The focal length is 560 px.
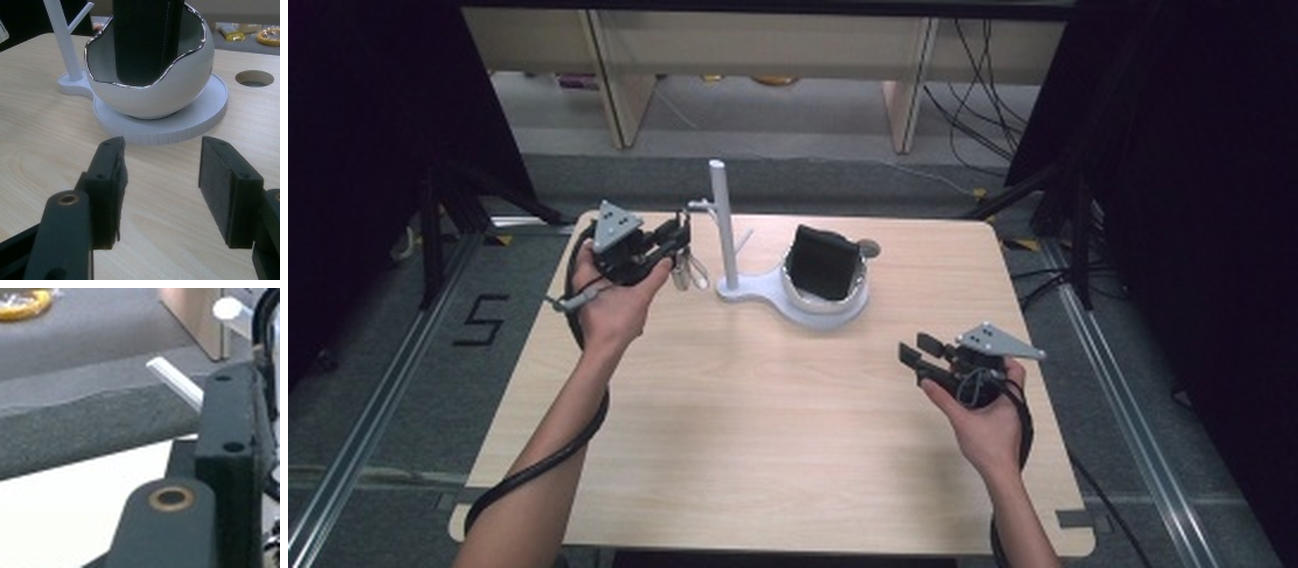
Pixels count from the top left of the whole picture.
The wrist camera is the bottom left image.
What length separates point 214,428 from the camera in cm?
8.4

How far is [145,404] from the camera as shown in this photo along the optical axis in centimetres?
167.3

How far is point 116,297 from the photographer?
2350mm

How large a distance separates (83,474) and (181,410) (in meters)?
1.23

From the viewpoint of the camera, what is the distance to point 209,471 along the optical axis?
0.08 meters

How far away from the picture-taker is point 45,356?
194.6 cm

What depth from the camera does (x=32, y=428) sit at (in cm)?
160.6

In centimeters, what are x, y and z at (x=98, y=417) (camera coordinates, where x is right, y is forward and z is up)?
(-10.8, 162.8, 3.1)

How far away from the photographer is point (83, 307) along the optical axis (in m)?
2.27

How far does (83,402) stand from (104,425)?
13.8cm

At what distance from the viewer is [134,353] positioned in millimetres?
1945

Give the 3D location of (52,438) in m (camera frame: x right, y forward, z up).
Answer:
(-0.222, 1.565, -0.024)

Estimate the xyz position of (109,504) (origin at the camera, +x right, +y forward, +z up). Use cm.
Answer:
(-1.9, 40.2, -5.2)

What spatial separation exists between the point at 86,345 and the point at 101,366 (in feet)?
0.51

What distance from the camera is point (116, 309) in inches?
88.82

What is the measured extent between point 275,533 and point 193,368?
69.89 inches
